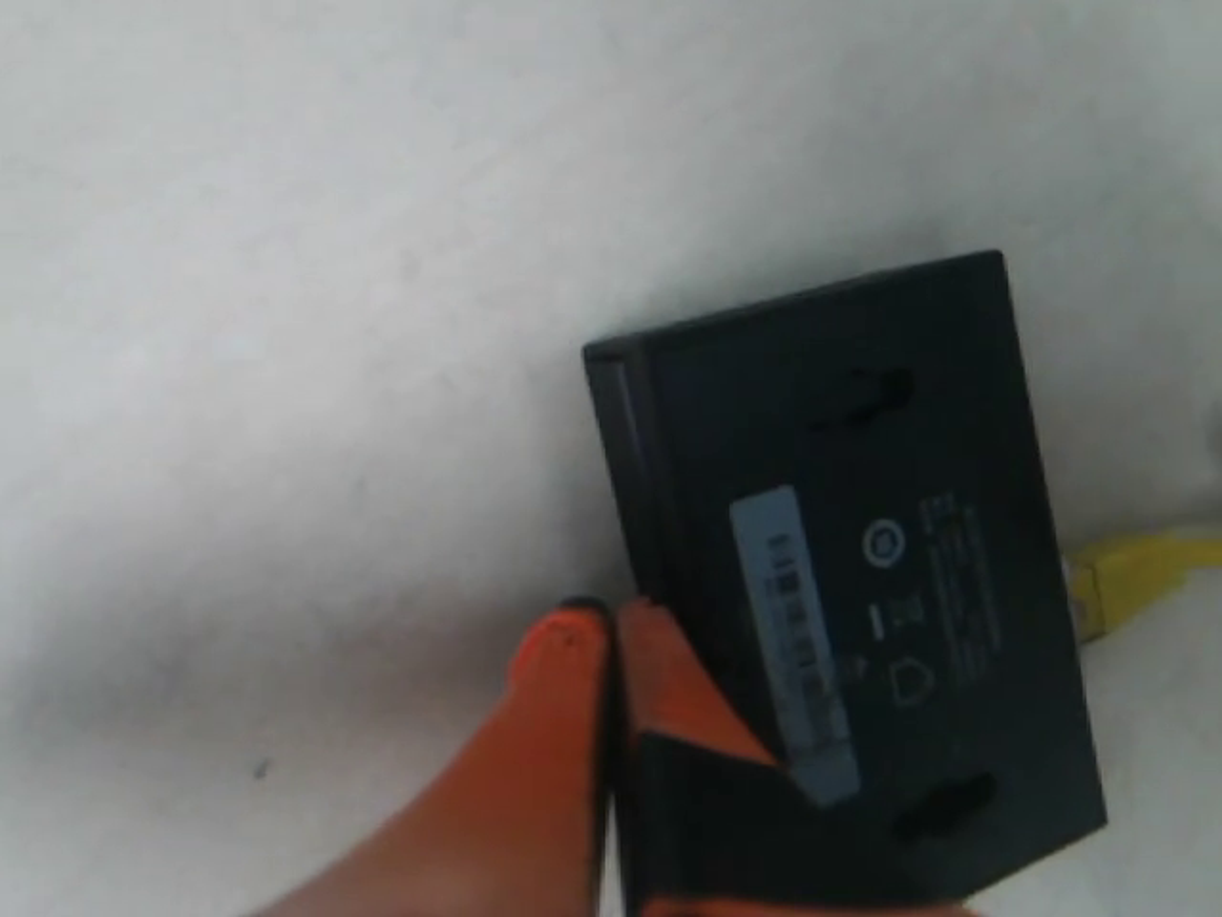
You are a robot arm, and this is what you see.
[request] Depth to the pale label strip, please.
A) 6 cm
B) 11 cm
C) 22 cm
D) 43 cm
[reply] B
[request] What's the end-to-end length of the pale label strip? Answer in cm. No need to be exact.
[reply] 4 cm
